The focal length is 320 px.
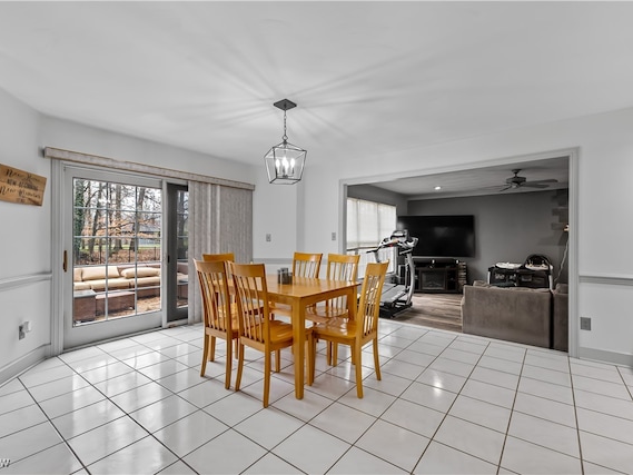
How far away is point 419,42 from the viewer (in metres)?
2.01

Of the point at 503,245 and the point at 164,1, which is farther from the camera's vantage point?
the point at 503,245

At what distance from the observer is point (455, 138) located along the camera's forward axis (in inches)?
155

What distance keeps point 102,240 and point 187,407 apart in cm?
240

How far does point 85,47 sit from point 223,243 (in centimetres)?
302

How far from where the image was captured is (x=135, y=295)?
390 centimetres

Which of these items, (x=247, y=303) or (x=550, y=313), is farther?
(x=550, y=313)

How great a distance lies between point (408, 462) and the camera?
173 cm

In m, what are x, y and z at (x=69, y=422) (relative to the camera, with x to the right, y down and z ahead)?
(-1.62, 1.21, 2.01)

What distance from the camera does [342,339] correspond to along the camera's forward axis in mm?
2456

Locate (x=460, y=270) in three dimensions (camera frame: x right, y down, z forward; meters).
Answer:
(3.31, 0.77, 7.51)

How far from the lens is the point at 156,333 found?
3.95 m

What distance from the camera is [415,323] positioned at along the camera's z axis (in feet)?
15.5

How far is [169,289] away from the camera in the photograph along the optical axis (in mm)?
4185

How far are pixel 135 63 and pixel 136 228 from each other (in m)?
2.25

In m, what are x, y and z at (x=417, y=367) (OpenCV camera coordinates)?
(0.94, 1.22, 3.01)

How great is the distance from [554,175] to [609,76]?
149 inches

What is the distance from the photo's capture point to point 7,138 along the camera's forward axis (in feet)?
8.52

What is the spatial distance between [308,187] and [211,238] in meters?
1.73

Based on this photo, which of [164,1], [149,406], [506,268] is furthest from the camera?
[506,268]

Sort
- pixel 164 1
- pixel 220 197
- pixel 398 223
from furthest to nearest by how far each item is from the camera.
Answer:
pixel 398 223
pixel 220 197
pixel 164 1

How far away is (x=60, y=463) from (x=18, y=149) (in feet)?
8.60
